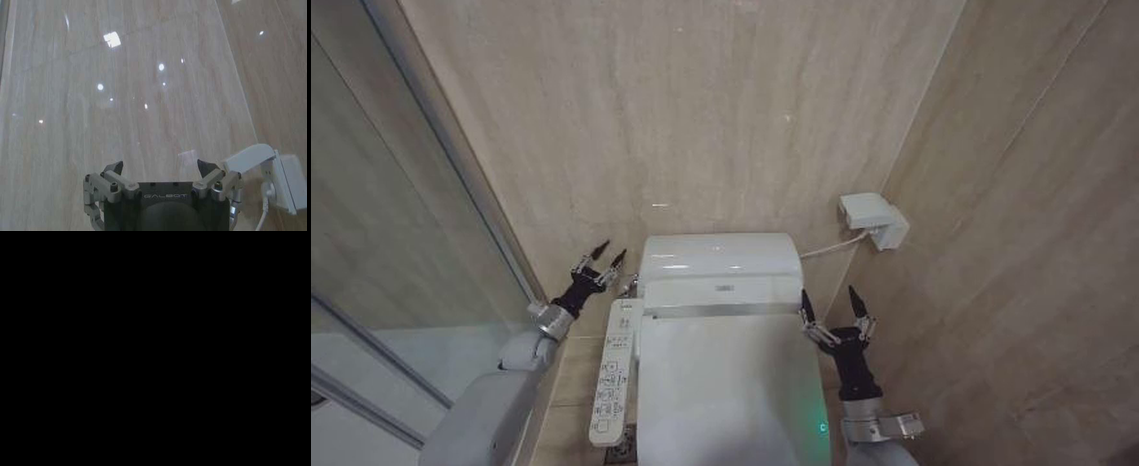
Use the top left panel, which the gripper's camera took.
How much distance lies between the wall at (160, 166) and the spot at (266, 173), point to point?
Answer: 29.0 cm.
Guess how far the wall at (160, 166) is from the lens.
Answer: 51.2 cm.
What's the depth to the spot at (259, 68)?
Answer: 42.8 cm.
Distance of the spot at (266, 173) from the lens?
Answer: 38.2 cm.
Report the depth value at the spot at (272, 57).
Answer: 37.3 cm.
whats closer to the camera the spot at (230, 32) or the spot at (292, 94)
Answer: The spot at (292, 94).
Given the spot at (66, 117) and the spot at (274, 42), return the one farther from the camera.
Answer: The spot at (66, 117).
